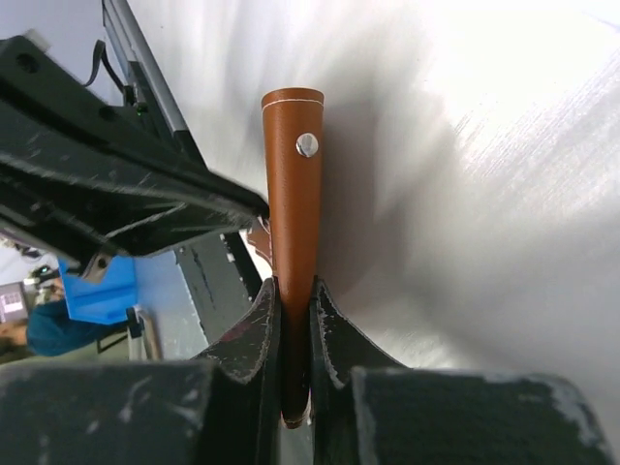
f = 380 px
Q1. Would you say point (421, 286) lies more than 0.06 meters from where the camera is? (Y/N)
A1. Y.

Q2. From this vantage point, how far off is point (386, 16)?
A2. 0.118 meters.

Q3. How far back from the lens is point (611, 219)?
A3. 0.078 meters.

